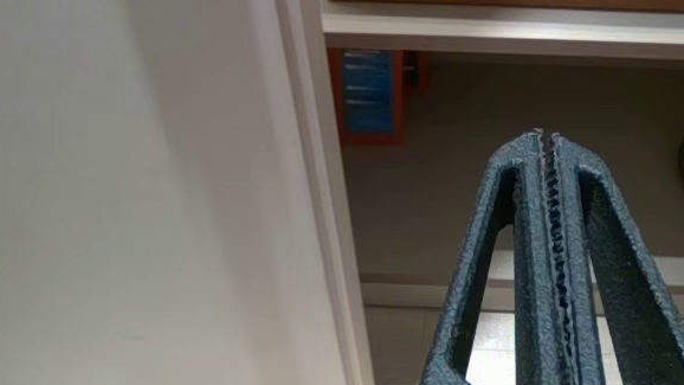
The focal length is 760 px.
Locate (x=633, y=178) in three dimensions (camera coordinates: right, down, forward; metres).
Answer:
(0.427, -0.022, 1.074)

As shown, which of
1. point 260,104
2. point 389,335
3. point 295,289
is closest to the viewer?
point 260,104

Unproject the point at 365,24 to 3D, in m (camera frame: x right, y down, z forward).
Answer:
(0.024, -0.167, 0.765)

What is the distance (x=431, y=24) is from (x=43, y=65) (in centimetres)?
34.6

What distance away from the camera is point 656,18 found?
727 millimetres

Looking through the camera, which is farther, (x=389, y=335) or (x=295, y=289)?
(x=389, y=335)

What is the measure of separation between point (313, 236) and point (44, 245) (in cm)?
26.9

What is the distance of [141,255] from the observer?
0.75 metres

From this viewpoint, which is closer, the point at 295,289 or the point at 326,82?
the point at 326,82

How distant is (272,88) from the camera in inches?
22.76

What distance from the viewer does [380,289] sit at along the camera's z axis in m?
1.01

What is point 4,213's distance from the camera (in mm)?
755

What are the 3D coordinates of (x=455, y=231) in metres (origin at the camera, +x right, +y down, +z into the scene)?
(0.157, 0.053, 1.053)

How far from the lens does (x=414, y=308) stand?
40.26 inches

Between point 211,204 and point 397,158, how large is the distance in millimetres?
534

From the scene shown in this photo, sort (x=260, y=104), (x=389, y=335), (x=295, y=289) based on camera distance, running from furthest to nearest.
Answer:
1. (x=389, y=335)
2. (x=295, y=289)
3. (x=260, y=104)

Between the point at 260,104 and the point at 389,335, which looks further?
the point at 389,335

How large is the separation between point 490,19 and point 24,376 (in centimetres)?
67.3

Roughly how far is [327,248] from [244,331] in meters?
0.16

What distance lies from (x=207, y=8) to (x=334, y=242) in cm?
23.7

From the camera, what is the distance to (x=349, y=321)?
757 millimetres

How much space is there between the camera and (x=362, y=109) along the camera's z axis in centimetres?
118.2

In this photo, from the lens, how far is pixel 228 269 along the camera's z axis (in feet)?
2.41
